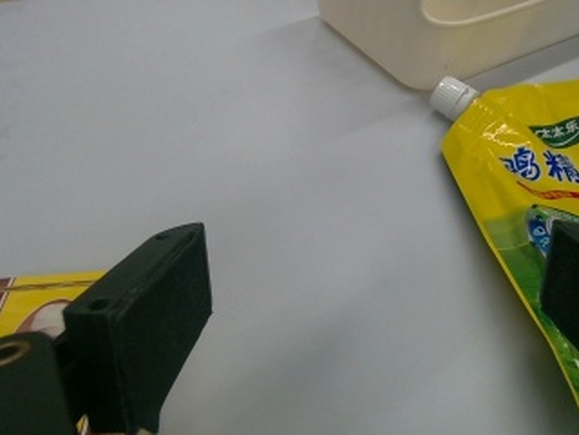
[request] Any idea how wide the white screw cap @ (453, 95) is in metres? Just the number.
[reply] 0.02
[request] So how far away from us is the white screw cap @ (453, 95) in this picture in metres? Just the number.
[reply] 0.22
